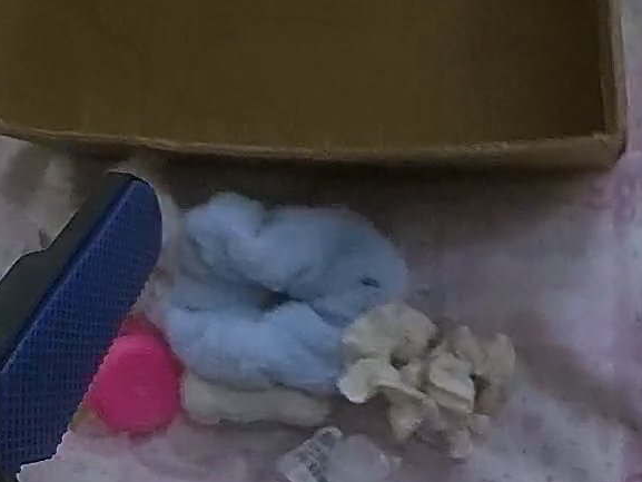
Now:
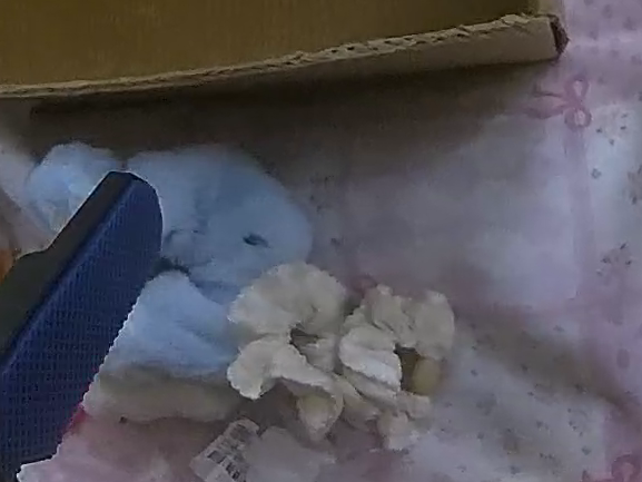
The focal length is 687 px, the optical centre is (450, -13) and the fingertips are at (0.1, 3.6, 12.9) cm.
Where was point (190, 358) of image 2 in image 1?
[303, 370]
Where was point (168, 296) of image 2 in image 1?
[292, 319]
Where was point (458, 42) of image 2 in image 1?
[545, 150]
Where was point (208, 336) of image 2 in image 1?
[321, 354]
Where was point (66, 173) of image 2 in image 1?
[226, 217]
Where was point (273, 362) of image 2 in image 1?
[377, 375]
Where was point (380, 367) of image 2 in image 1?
[459, 385]
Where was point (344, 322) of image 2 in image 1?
[430, 352]
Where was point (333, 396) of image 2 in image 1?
[421, 405]
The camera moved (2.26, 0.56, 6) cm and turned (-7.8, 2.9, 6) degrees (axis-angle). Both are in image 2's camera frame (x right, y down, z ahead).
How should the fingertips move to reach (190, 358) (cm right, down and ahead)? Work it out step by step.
In image 1: (303, 370)
Lens distortion: too large to triangulate
Depth by eye ≈ 15.5 cm
Right of the camera ≈ -7.0 cm
Down from the camera ≈ 10.0 cm
From the fingertips = (right, down, depth) - fingertips = (-7.0, 10.0, 15.5) - (0.1, 3.6, 12.9) = (-7.1, 6.4, 2.6) cm
Between the fingers? no
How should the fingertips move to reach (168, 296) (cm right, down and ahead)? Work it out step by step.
In image 1: (292, 319)
Lens distortion: too large to triangulate
Depth by eye ≈ 15.9 cm
Right of the camera ≈ -7.6 cm
Down from the camera ≈ 8.3 cm
From the fingertips = (right, down, depth) - fingertips = (-7.6, 8.3, 15.9) - (0.1, 3.6, 12.9) = (-7.7, 4.7, 3.0) cm
Between the fingers? no
